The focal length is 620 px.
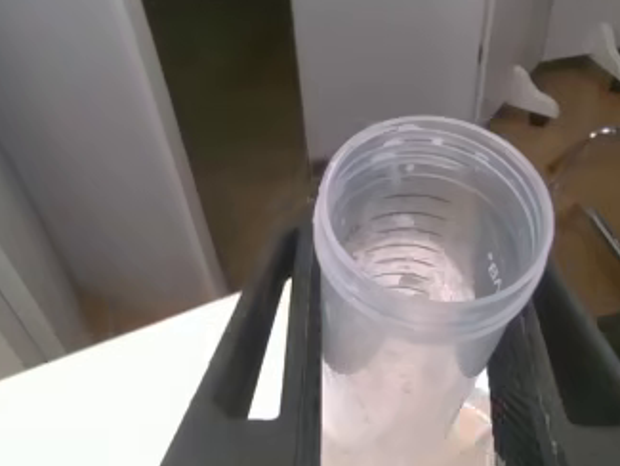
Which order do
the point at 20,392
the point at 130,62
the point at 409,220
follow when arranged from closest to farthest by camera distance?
the point at 409,220 → the point at 20,392 → the point at 130,62

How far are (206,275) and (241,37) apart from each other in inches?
45.90

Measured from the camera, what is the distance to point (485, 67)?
1364mm

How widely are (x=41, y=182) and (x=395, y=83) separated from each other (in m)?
0.747

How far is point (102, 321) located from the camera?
120.4cm

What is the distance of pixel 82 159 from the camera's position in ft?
3.155

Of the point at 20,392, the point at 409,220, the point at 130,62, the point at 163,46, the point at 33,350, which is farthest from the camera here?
the point at 163,46

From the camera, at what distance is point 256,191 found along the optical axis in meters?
1.500

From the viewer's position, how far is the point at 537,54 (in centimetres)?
165.6

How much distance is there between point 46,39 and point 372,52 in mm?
684

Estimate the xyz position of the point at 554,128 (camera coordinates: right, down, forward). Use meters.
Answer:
(0.618, -0.262, 1.535)

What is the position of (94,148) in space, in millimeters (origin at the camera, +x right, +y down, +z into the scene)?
(-315, -124, 935)

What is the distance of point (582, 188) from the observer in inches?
54.19

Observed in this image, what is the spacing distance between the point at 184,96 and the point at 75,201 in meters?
0.837

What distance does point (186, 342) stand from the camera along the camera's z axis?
30.5cm

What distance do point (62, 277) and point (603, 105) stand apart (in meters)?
1.361

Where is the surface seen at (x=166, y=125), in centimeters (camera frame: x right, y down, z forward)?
(-19.8, -15.0, 88.5)

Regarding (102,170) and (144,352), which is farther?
(102,170)

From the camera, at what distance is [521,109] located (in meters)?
1.559

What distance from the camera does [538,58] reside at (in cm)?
168.9

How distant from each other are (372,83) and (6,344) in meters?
0.875

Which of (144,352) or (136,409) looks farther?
(144,352)

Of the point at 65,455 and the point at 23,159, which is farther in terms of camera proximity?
the point at 23,159
